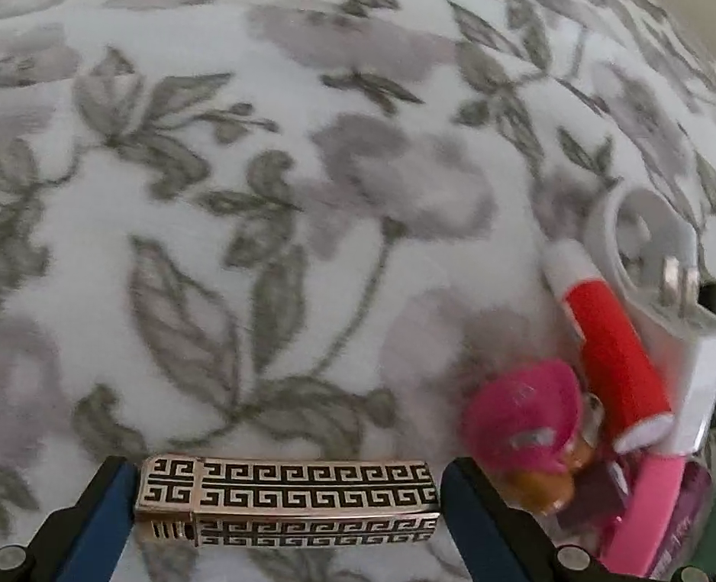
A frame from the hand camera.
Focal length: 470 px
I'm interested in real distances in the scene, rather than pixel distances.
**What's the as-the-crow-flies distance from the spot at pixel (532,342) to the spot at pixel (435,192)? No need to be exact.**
Estimated: 0.06 metres.

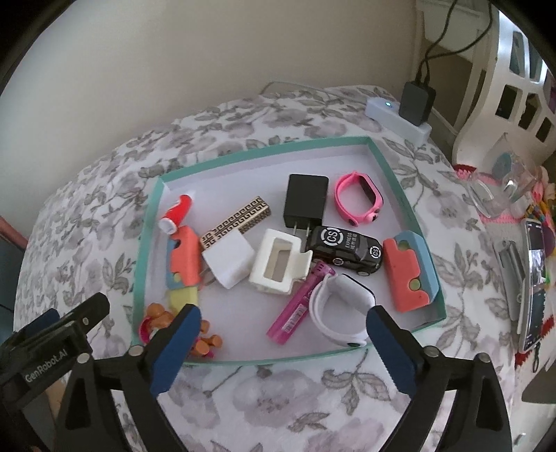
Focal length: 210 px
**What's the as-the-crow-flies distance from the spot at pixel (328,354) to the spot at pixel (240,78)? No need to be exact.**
Estimated: 0.53 metres.

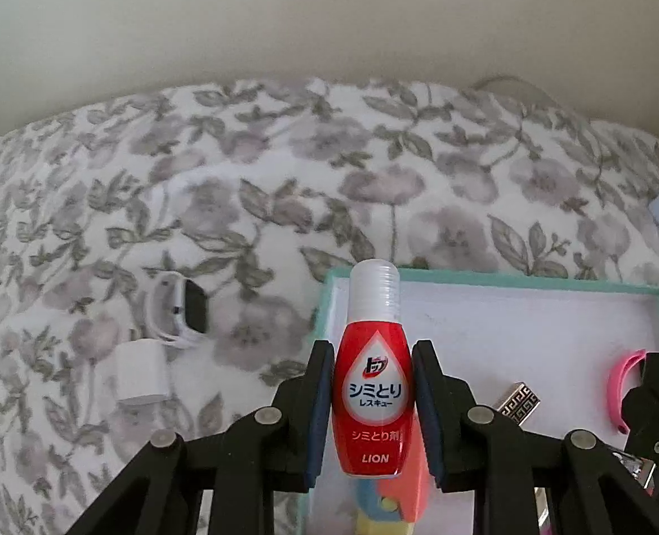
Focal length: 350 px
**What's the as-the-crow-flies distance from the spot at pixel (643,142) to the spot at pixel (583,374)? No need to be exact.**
Estimated: 0.35 metres.

